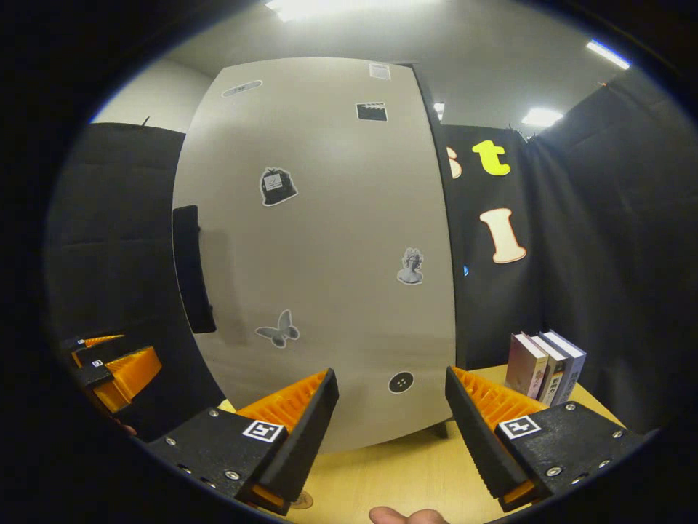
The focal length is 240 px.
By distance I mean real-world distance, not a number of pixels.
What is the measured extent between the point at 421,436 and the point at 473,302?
73.3 cm

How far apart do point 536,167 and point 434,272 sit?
4.624ft

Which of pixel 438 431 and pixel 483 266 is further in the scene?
pixel 483 266

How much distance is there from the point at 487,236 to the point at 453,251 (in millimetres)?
888

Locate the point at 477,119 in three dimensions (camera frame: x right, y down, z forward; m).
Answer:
(0.904, -1.255, 1.257)

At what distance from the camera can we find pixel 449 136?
4.029 ft

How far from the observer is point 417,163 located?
28.4 cm

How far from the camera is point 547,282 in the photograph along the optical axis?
0.844 meters

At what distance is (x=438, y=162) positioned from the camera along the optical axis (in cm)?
28.4

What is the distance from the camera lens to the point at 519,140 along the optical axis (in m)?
1.121

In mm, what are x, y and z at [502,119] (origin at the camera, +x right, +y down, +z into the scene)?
(1102, -1276, 1172)

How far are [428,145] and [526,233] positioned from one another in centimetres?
104.2

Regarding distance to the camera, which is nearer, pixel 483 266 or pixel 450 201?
pixel 450 201

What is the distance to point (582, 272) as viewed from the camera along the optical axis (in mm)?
644

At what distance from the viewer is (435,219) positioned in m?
0.290

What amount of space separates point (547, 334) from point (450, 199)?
451 mm

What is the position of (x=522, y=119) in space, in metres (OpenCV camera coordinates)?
(1.252, -1.290, 1.086)

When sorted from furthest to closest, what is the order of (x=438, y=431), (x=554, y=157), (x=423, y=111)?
(x=554, y=157) → (x=438, y=431) → (x=423, y=111)

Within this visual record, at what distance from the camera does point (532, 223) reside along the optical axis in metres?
0.956

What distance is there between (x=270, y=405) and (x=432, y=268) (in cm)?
26.1

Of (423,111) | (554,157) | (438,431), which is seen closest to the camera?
(423,111)

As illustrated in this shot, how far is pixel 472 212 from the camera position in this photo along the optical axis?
104.1cm
